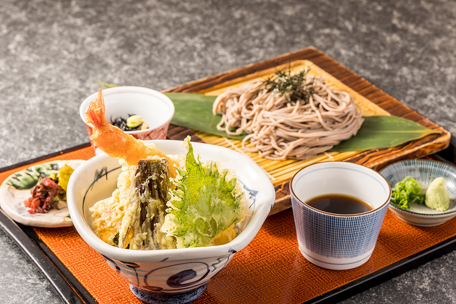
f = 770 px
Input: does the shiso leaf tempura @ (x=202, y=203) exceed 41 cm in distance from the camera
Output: Yes.
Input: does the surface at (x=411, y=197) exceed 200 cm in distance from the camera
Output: No.
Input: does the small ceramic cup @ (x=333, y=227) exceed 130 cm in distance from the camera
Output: No.
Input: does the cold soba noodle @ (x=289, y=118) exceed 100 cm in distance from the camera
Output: No.
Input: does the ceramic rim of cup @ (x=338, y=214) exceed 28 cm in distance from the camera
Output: Yes.
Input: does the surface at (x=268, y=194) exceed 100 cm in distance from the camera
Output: No.
